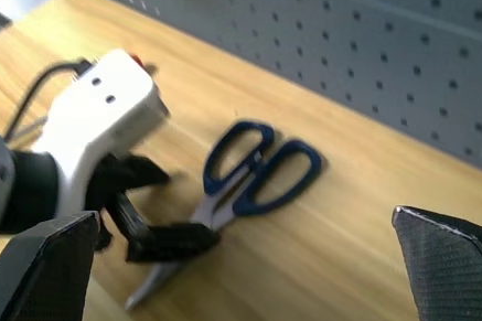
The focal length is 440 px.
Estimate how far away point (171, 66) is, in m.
0.439
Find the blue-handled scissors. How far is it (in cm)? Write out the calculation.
Location: (228, 200)
Opposite edges: (205, 165), (296, 196)
Apparent size = √((296 − 205)² + (196 − 165)²) = 96 px
Real size ≈ 7.7 cm
Distance = focal length × real size ÷ apparent size = 440 × 7.7 ÷ 96 = 35.3 cm
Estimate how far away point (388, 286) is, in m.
0.272
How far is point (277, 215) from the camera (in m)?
0.317
